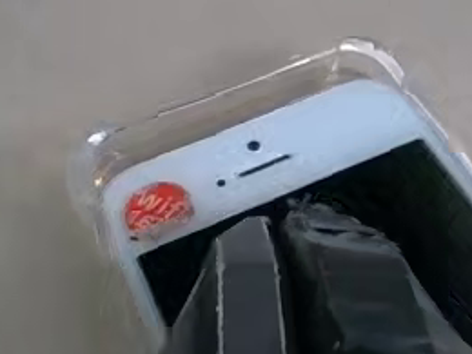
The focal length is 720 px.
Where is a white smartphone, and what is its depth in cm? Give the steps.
Location: (166, 207)
Edges: (120, 269), (373, 80)
Size in pixels = √((373 − 120)² + (269 − 80)²) = 316 px
True size ≈ 5.0 cm
Depth = focal length × true size ÷ size in pixels = 720 × 5.0 ÷ 316 = 11.4 cm
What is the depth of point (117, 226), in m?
0.110
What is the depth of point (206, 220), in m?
0.109
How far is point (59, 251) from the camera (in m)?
0.116
